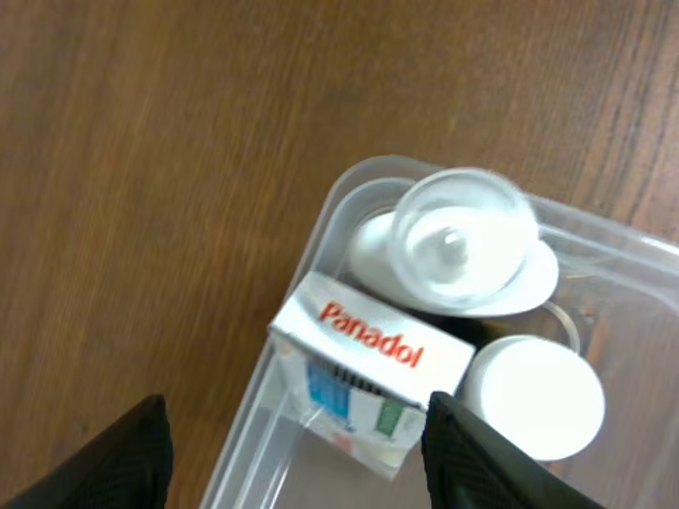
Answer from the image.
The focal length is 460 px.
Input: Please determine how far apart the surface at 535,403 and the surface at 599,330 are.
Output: 12.5 centimetres
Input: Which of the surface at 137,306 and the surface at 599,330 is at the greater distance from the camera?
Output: The surface at 137,306
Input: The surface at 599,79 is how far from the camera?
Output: 23.3 centimetres
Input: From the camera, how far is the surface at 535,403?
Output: 12.1 centimetres
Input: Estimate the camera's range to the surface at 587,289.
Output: 22.6 centimetres
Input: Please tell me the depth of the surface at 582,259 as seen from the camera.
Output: 22.8 centimetres
